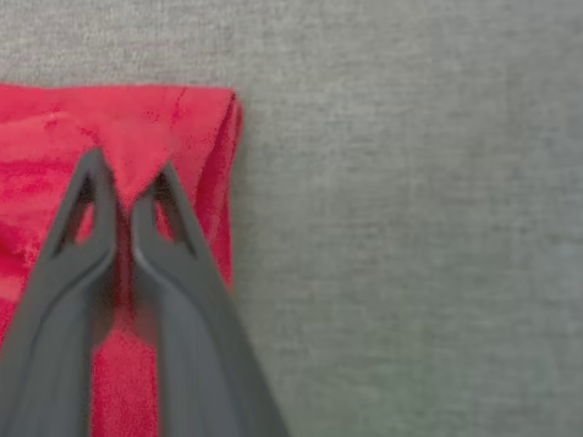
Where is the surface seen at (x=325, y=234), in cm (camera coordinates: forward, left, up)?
(15.7, -0.8, -0.3)

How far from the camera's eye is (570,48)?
0.160 metres

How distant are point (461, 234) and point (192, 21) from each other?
85 millimetres

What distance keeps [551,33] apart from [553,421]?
8.9 centimetres

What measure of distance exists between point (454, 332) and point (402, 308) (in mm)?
12

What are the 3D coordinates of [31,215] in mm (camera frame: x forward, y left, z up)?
(141, 64, 0)

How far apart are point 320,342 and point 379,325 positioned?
14mm

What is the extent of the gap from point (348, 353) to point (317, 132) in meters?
0.054

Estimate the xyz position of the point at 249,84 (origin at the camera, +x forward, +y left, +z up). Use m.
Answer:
(0.157, 0.010, 0.035)

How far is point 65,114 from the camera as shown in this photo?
142mm

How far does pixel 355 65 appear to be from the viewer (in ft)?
0.519

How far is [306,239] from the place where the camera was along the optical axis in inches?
6.16

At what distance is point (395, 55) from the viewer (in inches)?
6.25

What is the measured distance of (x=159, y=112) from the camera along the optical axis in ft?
0.491

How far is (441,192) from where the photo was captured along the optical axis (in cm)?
15.8

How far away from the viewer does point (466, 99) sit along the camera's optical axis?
15.9cm

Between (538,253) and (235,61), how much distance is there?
0.083 meters

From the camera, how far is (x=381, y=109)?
0.158 m
